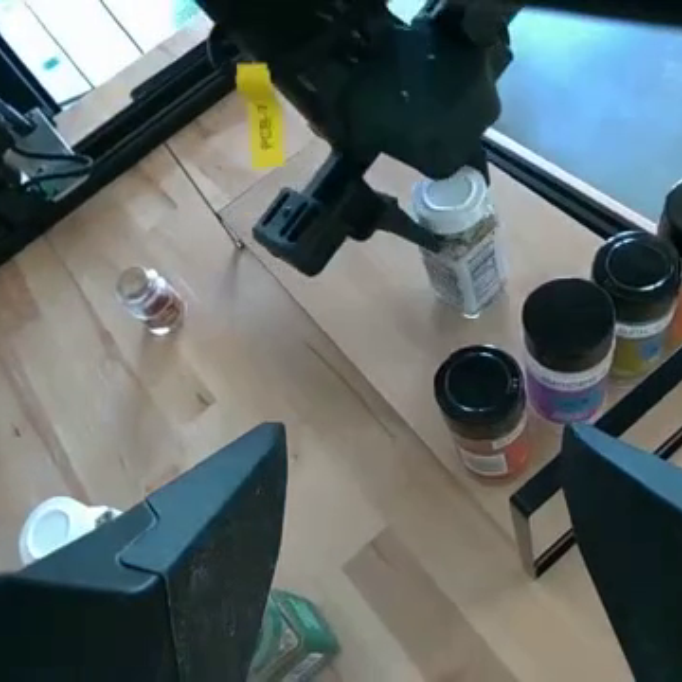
[request] Where, left or right, would the white-lidded jar near [453, 205] be in a top-bottom flipped copy of the picture?
[reply] right
[request] Which vertical rule-of-thirds line is the white-lidded jar near [453, 205] farther from: left or right?
[reply] left
